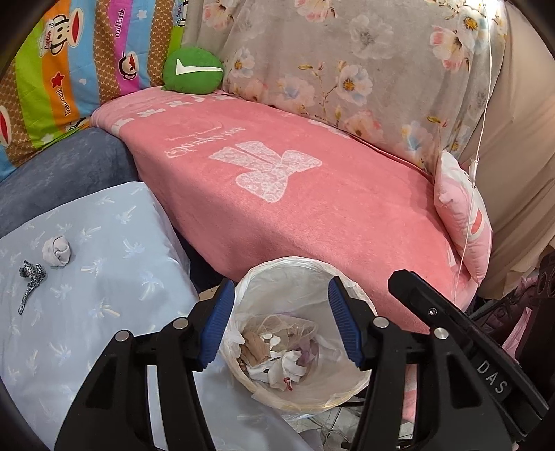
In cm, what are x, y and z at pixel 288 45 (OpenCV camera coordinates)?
(2.6, -79.4, 68.6)

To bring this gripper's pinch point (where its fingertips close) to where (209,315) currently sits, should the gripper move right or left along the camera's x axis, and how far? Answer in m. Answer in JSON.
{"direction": "left", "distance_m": 0.033}

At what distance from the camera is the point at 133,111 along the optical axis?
61.3 centimetres

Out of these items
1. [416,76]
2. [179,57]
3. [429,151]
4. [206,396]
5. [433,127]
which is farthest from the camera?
[179,57]

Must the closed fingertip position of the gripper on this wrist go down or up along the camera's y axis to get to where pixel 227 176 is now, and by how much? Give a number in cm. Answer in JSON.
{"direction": "up", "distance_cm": 14.0}

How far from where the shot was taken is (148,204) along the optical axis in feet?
1.266

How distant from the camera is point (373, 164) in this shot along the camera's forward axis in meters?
0.676

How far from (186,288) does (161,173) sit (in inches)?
13.51

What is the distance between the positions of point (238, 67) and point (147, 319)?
112.8 centimetres

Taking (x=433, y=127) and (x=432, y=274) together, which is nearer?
(x=432, y=274)

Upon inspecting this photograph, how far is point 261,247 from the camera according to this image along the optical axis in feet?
1.358

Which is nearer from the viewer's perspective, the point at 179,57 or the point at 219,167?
the point at 219,167

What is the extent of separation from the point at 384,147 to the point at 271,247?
710 millimetres

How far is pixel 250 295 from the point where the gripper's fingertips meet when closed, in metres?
0.251

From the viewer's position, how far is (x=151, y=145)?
0.476 meters

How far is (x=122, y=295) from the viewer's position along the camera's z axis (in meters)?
0.242

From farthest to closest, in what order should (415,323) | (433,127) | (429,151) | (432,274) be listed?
(429,151)
(433,127)
(432,274)
(415,323)

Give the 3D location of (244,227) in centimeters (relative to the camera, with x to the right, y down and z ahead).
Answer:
(-7.5, 0.0, 41.2)

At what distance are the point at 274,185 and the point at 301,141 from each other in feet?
0.961

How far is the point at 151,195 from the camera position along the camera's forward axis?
0.411 metres

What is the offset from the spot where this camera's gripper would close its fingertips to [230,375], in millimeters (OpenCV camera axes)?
(-65, 153, 87)

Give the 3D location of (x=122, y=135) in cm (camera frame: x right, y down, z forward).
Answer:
(-55.1, -31.4, 53.1)

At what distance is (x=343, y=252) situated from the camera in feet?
1.204

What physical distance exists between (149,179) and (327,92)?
2.505ft

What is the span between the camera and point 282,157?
0.554 metres

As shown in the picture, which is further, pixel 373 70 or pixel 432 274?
pixel 373 70

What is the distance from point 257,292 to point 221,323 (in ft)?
0.922
